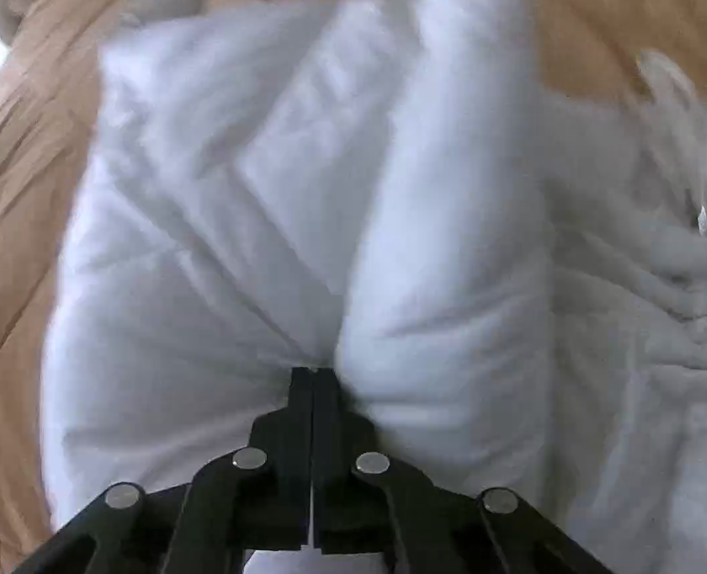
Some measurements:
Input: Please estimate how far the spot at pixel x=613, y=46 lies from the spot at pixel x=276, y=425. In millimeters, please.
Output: 264 millimeters
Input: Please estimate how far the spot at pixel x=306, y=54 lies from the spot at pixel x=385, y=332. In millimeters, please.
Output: 113 millimeters
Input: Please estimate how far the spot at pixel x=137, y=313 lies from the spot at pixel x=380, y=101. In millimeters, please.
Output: 106 millimeters
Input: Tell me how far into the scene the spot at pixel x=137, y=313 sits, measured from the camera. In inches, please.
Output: 4.4 inches
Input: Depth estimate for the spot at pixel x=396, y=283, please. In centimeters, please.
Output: 10.3 centimeters
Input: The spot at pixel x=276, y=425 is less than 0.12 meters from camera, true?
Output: yes
